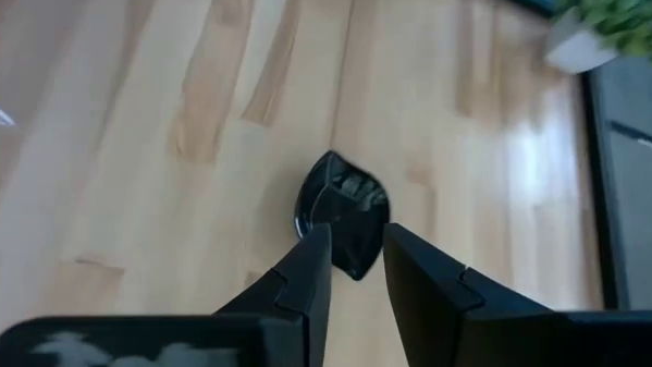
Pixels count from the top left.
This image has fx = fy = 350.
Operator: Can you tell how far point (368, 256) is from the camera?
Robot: Approximately 28.7 centimetres
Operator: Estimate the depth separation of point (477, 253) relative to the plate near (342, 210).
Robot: Approximately 8.1 centimetres
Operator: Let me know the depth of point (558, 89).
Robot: Approximately 47.3 centimetres
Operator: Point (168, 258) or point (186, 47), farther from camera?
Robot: Point (186, 47)
